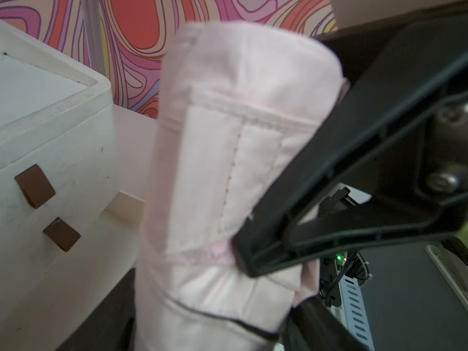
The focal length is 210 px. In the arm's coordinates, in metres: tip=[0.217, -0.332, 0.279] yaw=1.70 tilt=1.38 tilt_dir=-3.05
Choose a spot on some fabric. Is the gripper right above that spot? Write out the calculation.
Fabric: pixel (253, 81)
Where the gripper would land: (208, 280)
Gap right in the picture ≈ -0.004 m
Gap up in the picture ≈ 0.006 m
Picture right, in the arm's axes = (cos(yaw), sin(yaw)) = (cos(1.70), sin(1.70)) = (-0.129, 0.992)
Picture up, in the arm's axes = (-sin(yaw), cos(yaw)) = (-0.992, -0.129)
Move = gap right × picture right + gap up × picture up = -0.004 × (-0.129, 0.992) + 0.006 × (-0.992, -0.129) = (-0.005, -0.005) m
Goal = tip + move = (0.217, -0.332) + (-0.005, -0.005) = (0.212, -0.337) m
Length of the move = √((-0.005)² + (-0.005)²) = 0.007 m
Lined up (within 0.02 m)? 0.007 < 0.02, so yes
